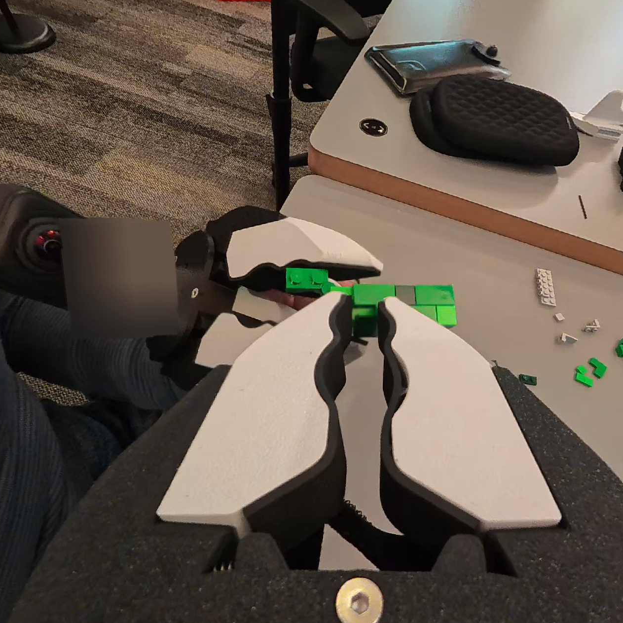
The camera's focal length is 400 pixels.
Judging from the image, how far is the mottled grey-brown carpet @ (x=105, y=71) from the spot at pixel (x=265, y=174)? 0.805 m.
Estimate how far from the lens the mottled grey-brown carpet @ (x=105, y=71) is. 1.715 m.
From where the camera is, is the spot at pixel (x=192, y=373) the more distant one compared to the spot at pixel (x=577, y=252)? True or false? False.
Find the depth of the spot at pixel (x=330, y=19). 0.811 m.
